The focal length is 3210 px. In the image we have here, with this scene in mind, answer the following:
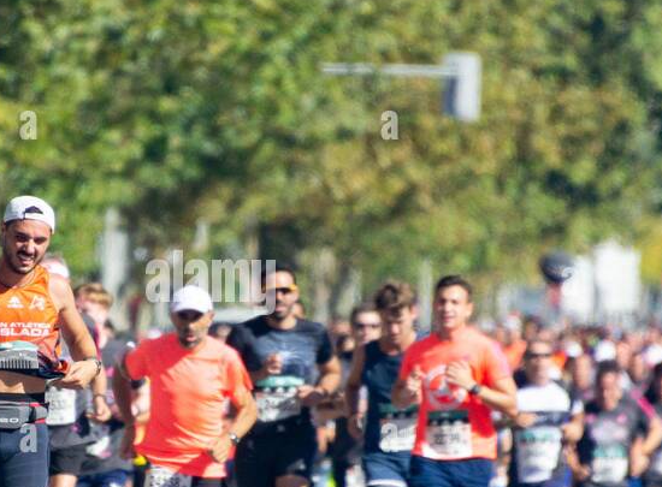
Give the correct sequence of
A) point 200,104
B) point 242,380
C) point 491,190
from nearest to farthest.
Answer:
point 242,380 → point 200,104 → point 491,190

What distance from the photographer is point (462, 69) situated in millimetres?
39670

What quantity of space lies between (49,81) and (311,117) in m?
10.8

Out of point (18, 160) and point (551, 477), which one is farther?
point (18, 160)

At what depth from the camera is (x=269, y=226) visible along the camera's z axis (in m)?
52.9

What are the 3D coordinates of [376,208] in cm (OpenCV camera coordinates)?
(68, -53, 4882)

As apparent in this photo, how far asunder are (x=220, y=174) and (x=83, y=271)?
3.24 meters

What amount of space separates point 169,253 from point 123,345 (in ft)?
89.9

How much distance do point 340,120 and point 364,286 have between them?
1160 inches

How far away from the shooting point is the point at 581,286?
74.3 metres

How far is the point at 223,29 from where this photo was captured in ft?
108

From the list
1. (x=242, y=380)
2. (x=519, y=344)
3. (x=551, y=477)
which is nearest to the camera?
(x=242, y=380)

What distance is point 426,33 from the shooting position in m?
44.6

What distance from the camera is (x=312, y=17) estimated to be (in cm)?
3664

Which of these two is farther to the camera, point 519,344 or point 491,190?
point 491,190

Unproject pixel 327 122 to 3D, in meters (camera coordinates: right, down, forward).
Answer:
(-0.04, -1.56, 41.22)

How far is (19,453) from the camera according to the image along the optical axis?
11744 millimetres

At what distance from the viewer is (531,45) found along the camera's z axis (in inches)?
1869

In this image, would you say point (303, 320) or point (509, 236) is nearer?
point (303, 320)

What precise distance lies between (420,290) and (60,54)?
48977 mm

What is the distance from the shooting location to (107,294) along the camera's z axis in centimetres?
1837

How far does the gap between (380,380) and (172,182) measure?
2352 cm

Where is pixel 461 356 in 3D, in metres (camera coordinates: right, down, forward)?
(0.63, 0.55, 15.57)
